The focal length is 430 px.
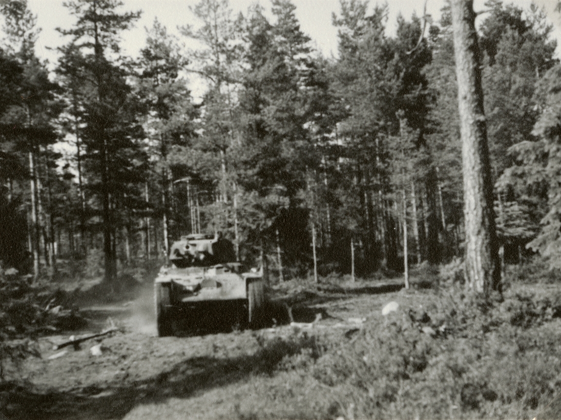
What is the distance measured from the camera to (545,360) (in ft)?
16.9

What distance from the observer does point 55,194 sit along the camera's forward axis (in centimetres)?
3073

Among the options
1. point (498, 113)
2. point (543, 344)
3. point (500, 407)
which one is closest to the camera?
point (500, 407)

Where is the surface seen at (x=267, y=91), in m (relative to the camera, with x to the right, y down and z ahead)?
(-0.52, -4.81, 17.46)

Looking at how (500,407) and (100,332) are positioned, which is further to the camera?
(100,332)

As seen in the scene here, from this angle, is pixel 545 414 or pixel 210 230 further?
pixel 210 230

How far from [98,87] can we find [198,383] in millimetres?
17483

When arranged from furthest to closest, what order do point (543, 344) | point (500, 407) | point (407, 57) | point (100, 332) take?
point (407, 57) → point (100, 332) → point (543, 344) → point (500, 407)

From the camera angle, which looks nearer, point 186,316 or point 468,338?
point 468,338

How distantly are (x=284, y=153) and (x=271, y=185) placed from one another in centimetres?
145

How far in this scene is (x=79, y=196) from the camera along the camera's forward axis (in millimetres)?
26805

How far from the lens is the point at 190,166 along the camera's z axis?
60.8 feet

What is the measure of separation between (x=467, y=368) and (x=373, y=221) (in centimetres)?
2417

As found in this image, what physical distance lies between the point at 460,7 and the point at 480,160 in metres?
2.71

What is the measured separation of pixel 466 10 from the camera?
7589 millimetres

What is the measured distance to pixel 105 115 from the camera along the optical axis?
20259 millimetres

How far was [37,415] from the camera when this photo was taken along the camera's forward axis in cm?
559

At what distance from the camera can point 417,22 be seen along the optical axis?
24851 millimetres

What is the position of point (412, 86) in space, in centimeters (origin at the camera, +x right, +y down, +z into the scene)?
(765, -721, 2529)

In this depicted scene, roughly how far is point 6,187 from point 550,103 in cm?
1437

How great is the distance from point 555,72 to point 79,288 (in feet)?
66.1

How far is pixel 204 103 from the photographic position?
59.0ft

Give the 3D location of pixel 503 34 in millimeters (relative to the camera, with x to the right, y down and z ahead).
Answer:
(11826, -9359, 23190)
